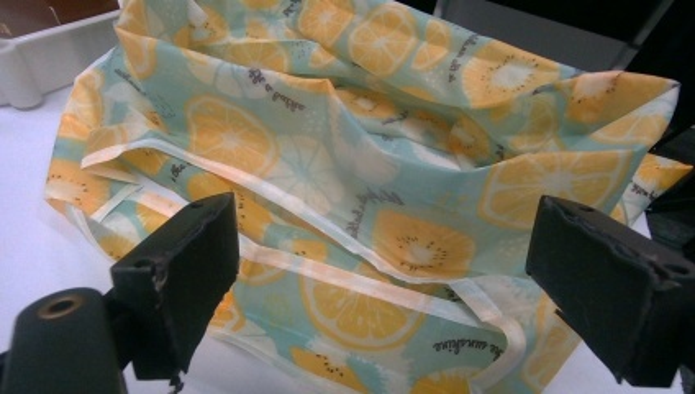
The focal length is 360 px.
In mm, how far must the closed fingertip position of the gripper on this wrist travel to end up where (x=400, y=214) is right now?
23

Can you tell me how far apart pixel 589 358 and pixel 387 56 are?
0.642ft

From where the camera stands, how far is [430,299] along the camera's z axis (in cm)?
14.2

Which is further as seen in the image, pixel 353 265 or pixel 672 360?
pixel 353 265

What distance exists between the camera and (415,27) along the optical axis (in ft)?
0.725

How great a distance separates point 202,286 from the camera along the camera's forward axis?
7.5 centimetres

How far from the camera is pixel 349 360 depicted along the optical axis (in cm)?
13.6

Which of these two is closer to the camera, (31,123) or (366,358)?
(366,358)

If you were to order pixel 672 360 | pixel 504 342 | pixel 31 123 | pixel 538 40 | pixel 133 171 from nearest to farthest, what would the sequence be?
1. pixel 672 360
2. pixel 504 342
3. pixel 133 171
4. pixel 31 123
5. pixel 538 40

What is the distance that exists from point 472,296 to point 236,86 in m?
0.124

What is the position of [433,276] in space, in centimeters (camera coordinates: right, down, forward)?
(3.5, 3.2, 14.5)

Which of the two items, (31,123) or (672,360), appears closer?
(672,360)

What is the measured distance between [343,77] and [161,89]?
0.141m

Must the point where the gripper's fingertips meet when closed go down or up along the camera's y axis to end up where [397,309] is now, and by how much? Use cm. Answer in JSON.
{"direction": "down", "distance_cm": 3.8}

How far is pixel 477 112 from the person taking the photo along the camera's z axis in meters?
0.198

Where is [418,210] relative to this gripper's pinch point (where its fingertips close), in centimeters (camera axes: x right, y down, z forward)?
(1.7, -0.1, 1.4)

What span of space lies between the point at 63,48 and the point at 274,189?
0.592 ft

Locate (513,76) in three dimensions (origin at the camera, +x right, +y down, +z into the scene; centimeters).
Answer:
(8.9, -6.4, 18.9)

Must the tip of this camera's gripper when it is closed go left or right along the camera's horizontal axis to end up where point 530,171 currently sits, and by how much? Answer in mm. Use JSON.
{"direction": "right", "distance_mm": 49}

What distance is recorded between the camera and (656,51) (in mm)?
1246

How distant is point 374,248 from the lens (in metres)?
0.157

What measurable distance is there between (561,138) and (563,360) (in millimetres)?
103

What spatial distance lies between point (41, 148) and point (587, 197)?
26.3 cm

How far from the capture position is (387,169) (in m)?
0.119

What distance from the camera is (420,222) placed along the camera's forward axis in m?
0.131

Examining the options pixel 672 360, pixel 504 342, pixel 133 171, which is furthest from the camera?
pixel 133 171

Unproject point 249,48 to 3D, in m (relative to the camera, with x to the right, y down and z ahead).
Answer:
(-0.070, -0.107, 0.256)
